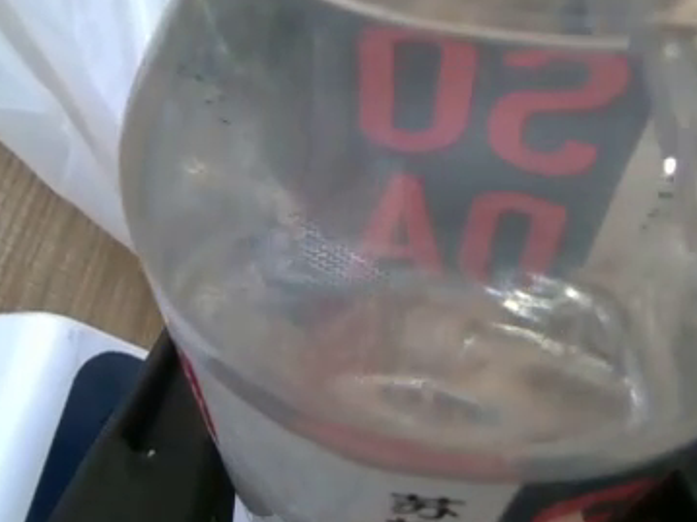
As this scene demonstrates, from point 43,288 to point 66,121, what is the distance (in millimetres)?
53

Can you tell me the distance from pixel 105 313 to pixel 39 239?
34mm

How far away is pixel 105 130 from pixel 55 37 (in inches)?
1.07

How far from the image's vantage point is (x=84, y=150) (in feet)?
0.619

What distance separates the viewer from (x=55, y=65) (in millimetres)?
175

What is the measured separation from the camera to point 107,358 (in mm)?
159

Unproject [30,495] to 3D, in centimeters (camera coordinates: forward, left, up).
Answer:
(13.9, 7.2, -5.3)

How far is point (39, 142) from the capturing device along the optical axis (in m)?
0.187

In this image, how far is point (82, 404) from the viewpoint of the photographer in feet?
0.499

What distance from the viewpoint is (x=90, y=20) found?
17.1 centimetres

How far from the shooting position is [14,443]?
14.0 centimetres

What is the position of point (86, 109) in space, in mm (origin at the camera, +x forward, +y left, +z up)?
(181, 75, 43)

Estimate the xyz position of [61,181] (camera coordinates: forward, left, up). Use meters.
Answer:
(0.197, 0.090, 0.025)

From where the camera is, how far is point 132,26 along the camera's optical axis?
0.174m

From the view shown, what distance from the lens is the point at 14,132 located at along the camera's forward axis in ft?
0.606

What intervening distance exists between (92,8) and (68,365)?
0.094 meters
